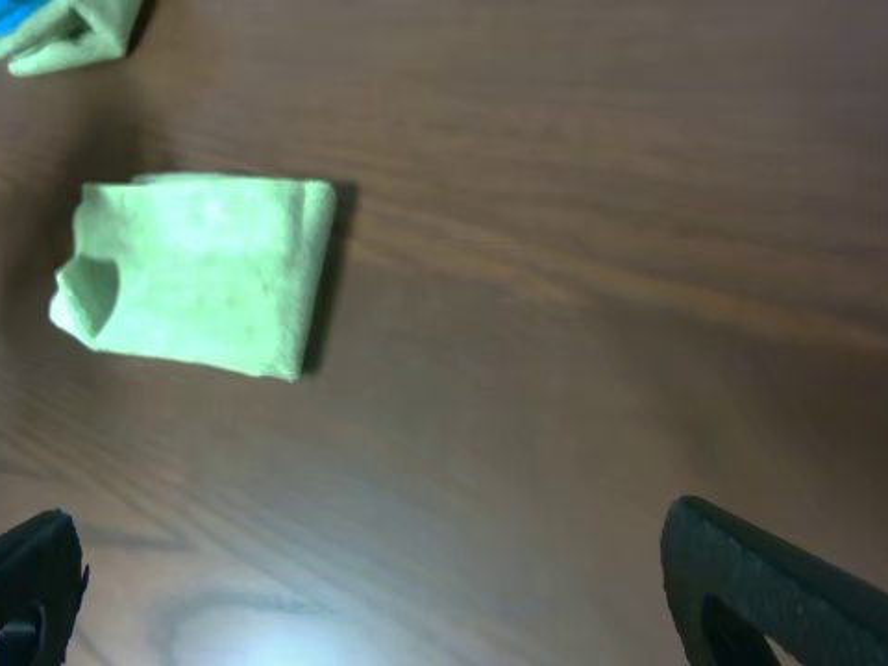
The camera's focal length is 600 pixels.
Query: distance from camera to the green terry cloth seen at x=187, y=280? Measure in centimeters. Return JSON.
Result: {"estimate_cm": 34.5}
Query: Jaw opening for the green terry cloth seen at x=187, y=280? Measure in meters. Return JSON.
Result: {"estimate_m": 0.112}
